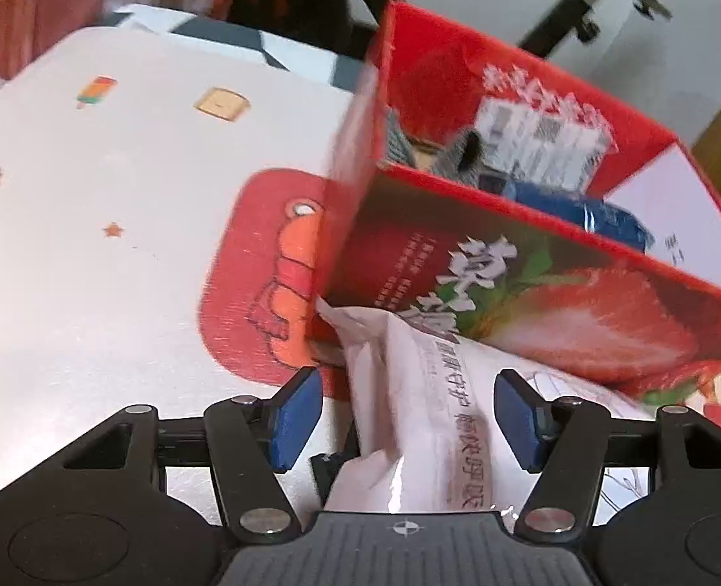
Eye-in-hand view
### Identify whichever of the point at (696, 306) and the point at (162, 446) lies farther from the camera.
point at (696, 306)

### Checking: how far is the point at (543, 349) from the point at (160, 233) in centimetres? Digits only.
24

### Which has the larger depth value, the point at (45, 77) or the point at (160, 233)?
point at (45, 77)

